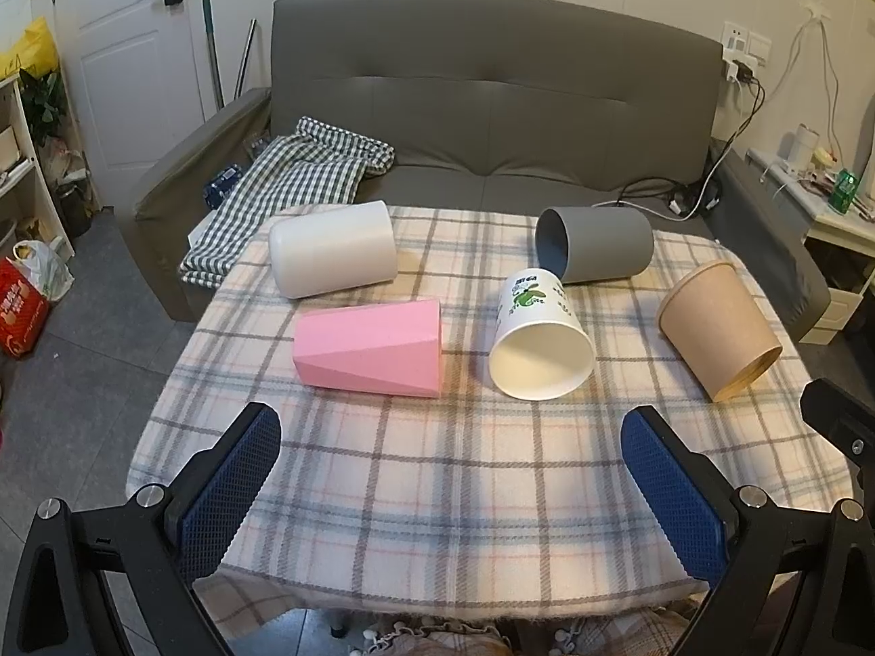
Query: Which way should a wrist camera swing, right or left, to re-center its view from the white cup at (541,356) to the brown paper cup at (710,319)?
Result: Right.
Query: Say the grey cup at (579,243) is blown leftward. Does it drift toward the edge or the middle of the image?
Result: The middle.
Query: To get the brown paper cup at (710,319) more centred, should the arm rotate the camera a bit left?
Result: No.
